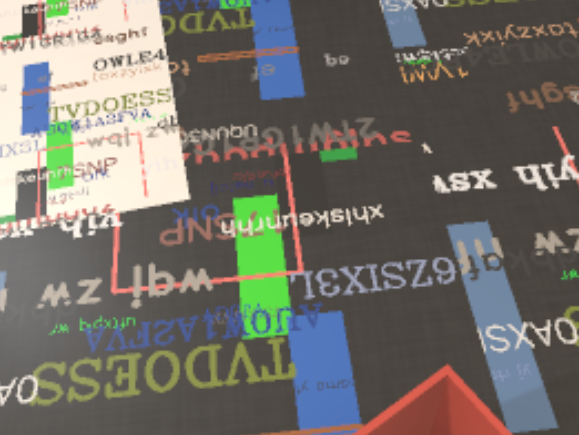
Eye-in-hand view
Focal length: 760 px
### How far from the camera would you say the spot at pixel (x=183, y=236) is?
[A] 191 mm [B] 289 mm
B

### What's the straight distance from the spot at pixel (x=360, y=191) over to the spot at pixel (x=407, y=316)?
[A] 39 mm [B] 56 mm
B

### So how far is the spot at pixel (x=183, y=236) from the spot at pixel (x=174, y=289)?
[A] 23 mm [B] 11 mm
A

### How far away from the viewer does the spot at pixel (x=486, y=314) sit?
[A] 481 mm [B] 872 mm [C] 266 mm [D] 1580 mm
C

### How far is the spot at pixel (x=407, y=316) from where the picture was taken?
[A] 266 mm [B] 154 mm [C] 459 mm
A

